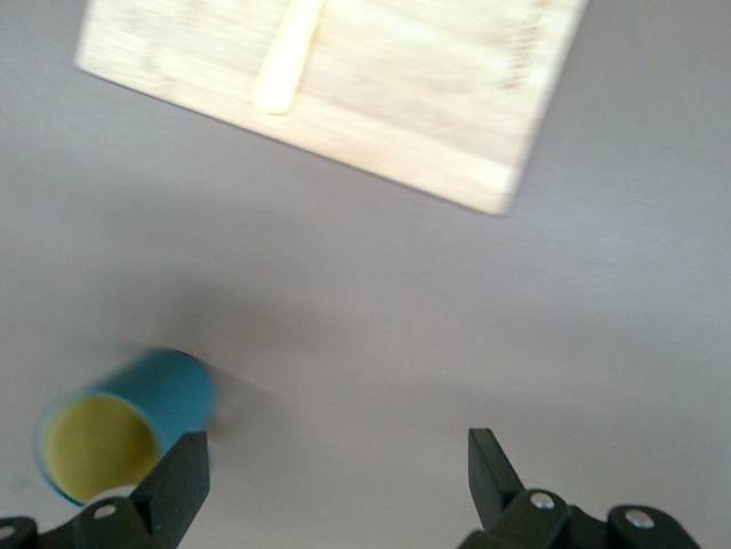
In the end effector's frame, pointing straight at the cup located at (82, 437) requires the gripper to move down.
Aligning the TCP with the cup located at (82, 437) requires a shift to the left.
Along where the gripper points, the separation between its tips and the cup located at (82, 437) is 12.7 cm.
